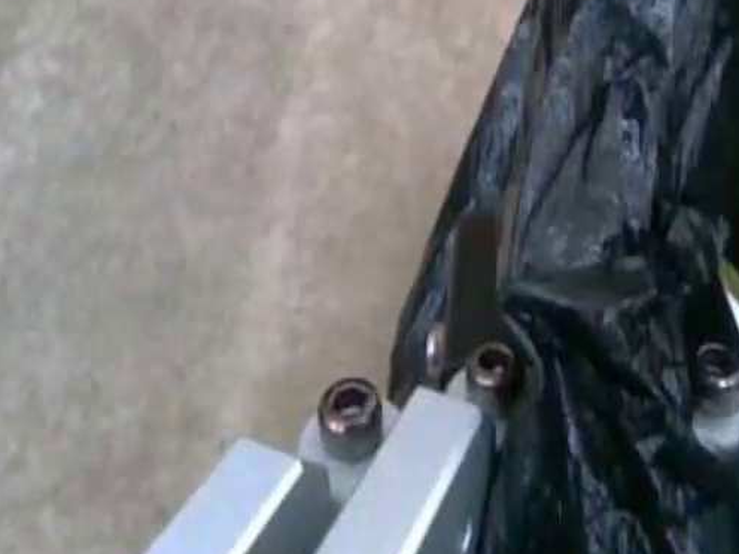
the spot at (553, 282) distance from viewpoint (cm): 9.9
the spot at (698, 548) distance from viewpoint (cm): 8.7
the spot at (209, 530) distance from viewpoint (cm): 8.6
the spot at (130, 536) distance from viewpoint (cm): 38.6
